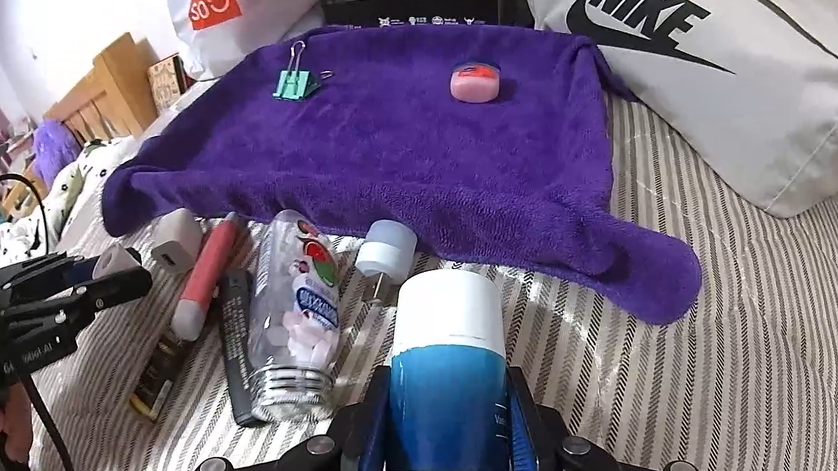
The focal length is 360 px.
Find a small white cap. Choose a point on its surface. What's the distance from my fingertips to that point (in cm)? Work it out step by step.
Where the fingertips would meet: pixel (451, 384), depth: about 12.9 cm
Small white cap: pixel (388, 253), depth: about 14.7 cm
Forward = object depth - fingertip depth = 14.7 - 12.9 = 1.8 cm
Right of the fingertips: about -2.5 cm
Down from the fingertips: about -4.9 cm
Distance = sqrt(forward^2 + right^2 + down^2) = sqrt(1.8^2 + (-2.5)^2 + (-4.9)^2) = 5.8 cm
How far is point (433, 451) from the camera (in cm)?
8.4
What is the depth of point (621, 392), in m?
0.125
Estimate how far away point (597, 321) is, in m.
0.142
